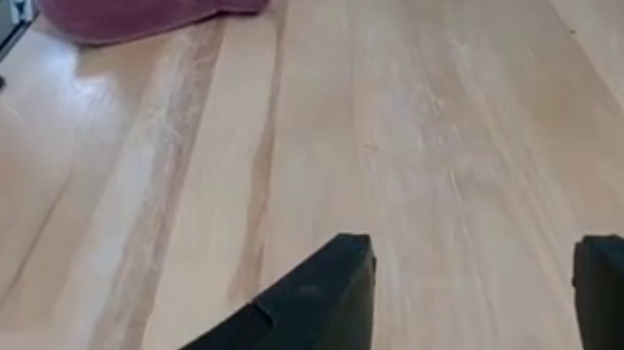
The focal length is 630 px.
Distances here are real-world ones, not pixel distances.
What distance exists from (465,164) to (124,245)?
0.556 feet

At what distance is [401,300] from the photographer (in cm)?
25.4

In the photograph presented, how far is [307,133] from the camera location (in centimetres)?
35.9

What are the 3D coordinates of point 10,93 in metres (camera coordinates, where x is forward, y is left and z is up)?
(0.489, 0.212, 0.059)

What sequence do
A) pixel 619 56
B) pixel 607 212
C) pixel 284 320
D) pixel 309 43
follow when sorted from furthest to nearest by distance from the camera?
pixel 309 43, pixel 619 56, pixel 607 212, pixel 284 320

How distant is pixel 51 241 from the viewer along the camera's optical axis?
342 millimetres

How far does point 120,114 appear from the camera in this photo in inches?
16.84

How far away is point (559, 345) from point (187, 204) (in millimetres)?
196

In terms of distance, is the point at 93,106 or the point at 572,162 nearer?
the point at 572,162

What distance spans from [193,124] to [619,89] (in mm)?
248

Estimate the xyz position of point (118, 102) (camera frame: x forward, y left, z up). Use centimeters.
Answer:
(44.0, 12.5, 4.8)

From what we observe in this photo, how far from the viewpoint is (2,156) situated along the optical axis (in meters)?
0.42

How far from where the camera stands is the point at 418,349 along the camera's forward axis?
23.4 cm

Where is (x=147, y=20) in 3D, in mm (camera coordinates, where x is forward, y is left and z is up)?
(506, 124, 119)

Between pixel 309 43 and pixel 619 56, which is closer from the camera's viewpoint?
pixel 619 56

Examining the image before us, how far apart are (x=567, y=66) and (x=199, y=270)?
22.9 cm

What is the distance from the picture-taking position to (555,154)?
0.965ft

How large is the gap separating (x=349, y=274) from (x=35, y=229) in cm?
30.3

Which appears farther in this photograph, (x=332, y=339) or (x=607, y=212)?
(x=607, y=212)

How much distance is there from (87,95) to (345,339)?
41.4 centimetres

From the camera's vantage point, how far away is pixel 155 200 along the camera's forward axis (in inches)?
13.62

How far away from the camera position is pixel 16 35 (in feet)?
1.89

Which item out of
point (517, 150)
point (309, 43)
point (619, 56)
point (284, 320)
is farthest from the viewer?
point (309, 43)
